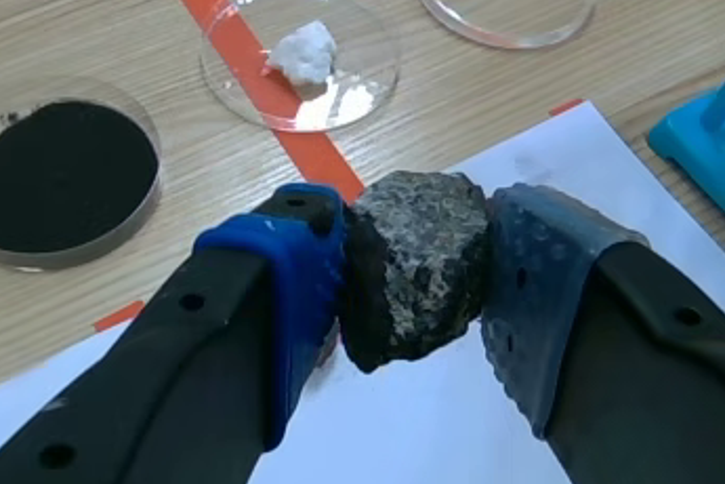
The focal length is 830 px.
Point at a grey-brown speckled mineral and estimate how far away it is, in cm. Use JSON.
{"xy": [419, 236], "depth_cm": 13.7}
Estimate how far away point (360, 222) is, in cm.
14.2
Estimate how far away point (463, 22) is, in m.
0.395
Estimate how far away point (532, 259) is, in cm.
12.7
